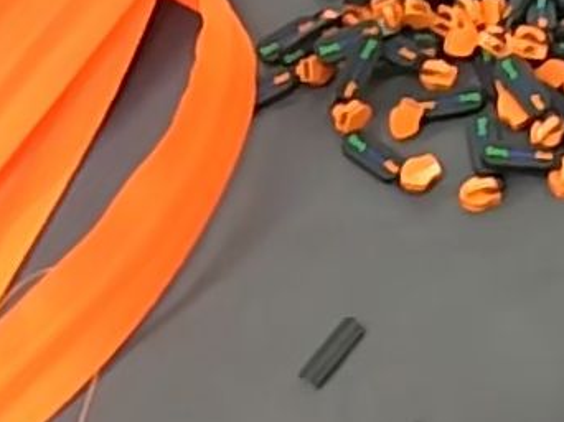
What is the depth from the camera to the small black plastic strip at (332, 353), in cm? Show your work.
Edges: (359, 321), (307, 383)
Actual size parallel to the image plane ≈ 2.6 cm
Size in the image = √((359 − 307)² + (383 − 321)²) = 81 px
Focal length ≈ 1020 px
Distance from the camera = focal length × actual size ÷ size in the image = 1020 × 2.6 ÷ 81 = 32.7 cm
